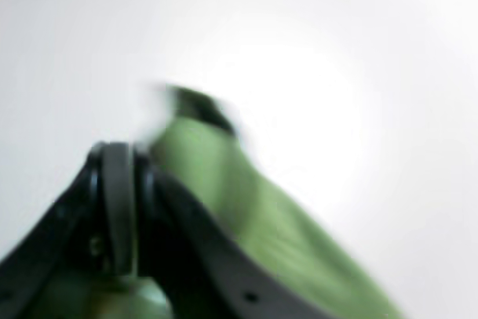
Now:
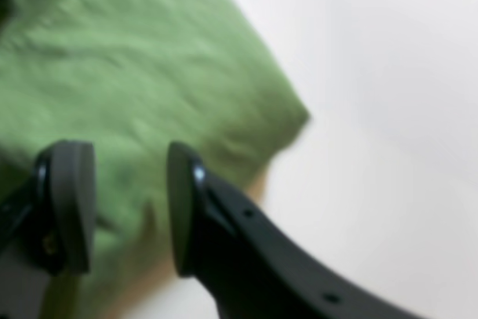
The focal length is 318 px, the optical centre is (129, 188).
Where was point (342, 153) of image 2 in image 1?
out of view
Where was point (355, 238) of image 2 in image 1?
out of view
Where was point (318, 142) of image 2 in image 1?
out of view
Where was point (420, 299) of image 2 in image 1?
out of view
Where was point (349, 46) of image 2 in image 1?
out of view
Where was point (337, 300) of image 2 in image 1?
on the gripper
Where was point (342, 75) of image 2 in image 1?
out of view
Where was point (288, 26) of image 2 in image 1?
out of view
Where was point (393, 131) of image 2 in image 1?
out of view
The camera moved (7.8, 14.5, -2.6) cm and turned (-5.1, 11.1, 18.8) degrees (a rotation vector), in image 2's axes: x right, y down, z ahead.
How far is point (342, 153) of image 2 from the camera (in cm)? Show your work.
Match in image 1: out of view, so can't triangulate
Depth ~ 20.9 cm
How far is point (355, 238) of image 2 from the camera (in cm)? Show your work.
Match in image 1: out of view, so can't triangulate
Depth ~ 20.0 cm
